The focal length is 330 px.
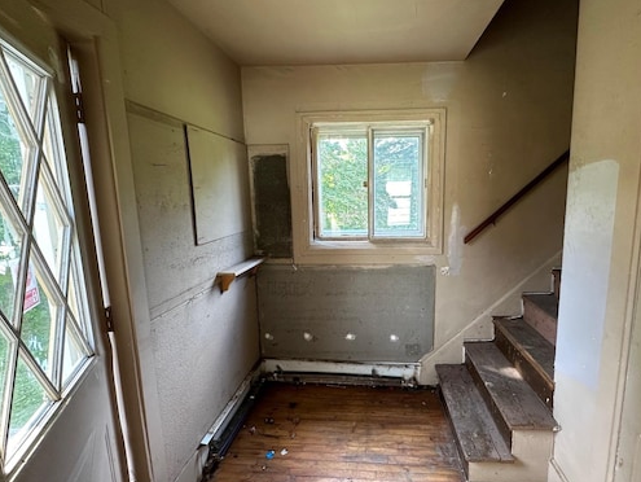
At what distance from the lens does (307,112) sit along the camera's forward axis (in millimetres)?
2445

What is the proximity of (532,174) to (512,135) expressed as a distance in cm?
31

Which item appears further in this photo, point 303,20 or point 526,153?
point 526,153

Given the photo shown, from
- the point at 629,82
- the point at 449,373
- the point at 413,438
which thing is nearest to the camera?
the point at 629,82

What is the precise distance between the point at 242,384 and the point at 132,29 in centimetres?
213

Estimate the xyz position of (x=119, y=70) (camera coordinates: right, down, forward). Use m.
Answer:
(-0.72, -0.62, 1.32)

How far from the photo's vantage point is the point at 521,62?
2121 millimetres

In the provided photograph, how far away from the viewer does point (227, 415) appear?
2.17 metres

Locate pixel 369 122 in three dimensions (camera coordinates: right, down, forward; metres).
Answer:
(0.37, -0.85, 2.39)

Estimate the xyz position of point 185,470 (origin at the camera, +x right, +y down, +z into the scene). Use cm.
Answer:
(-64, 112, 169)

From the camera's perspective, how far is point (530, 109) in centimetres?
214

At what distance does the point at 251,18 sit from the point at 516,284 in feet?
7.75

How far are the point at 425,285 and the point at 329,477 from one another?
1.37 metres

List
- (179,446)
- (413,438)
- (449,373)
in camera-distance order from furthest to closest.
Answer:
(449,373) > (413,438) > (179,446)

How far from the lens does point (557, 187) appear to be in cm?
218

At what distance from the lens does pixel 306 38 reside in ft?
6.39

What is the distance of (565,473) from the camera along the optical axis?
1.40m

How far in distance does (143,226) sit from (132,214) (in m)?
0.08

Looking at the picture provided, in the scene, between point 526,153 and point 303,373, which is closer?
point 526,153

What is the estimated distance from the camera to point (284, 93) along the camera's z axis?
2459 millimetres

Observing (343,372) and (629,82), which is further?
(343,372)

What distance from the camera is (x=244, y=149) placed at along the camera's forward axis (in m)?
2.52

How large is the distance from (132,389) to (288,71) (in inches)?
83.9
